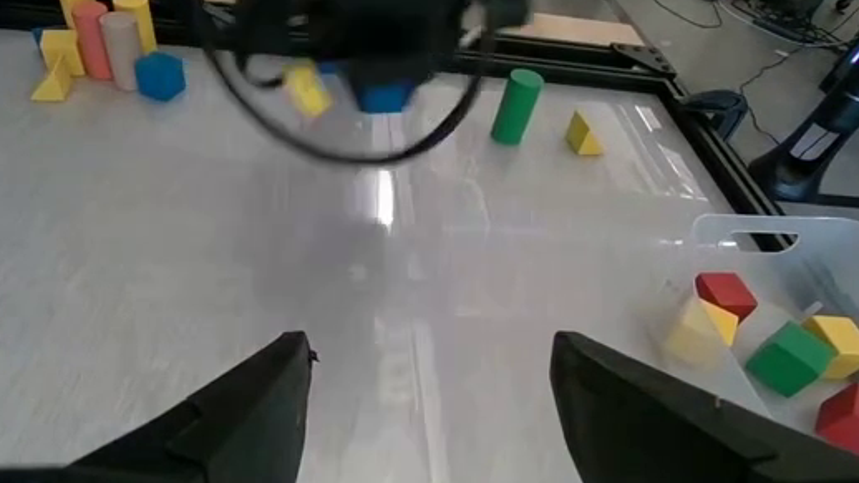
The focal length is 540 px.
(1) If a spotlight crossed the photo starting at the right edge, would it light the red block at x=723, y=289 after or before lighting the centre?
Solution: Before
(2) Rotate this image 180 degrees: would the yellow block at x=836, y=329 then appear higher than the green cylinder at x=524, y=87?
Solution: Yes
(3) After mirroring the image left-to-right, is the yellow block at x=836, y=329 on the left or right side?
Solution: Left
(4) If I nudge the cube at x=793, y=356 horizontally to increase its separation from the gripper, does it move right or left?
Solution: Right
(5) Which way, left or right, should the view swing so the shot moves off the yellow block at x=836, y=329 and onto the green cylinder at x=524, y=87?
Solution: Left
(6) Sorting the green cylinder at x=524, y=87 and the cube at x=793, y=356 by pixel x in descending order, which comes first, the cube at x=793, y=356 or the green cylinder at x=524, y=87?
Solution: The cube
